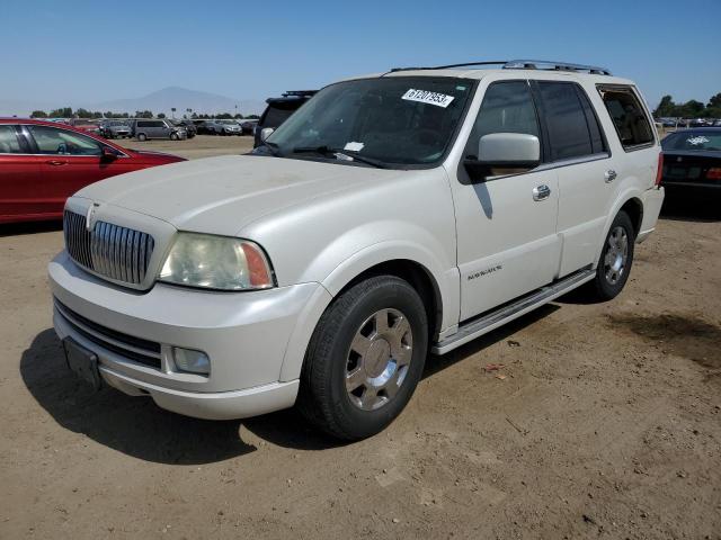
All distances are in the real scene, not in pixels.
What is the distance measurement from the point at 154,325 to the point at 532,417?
6.88 feet

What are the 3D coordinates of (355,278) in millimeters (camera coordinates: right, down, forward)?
(-24, 41, 2895)

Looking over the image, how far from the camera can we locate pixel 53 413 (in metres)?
3.35

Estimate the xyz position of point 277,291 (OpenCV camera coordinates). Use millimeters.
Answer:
(-351, 93, 2541)

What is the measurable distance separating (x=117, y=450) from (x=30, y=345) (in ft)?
5.61

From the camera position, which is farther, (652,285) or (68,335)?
(652,285)

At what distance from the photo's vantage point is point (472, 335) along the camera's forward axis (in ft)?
11.6

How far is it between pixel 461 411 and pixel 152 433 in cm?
170

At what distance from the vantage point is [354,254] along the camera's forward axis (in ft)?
9.04

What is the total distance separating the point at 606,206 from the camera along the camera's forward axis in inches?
188

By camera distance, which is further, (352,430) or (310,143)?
(310,143)

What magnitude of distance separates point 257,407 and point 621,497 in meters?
1.65

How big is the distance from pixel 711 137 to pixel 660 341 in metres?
6.85

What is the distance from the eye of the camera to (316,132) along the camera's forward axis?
396 cm

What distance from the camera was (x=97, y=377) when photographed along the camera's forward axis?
2.82 metres

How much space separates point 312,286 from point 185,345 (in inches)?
23.0

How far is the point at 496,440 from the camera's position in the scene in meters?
3.12

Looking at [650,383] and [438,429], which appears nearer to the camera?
[438,429]

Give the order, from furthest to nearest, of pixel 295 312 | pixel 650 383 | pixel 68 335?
pixel 650 383
pixel 68 335
pixel 295 312

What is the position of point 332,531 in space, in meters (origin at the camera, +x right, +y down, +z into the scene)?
(-0.11, 1.07, 2.45)

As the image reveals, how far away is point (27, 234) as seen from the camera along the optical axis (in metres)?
8.06

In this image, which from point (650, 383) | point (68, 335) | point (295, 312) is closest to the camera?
point (295, 312)

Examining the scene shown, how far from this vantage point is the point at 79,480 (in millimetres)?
2768
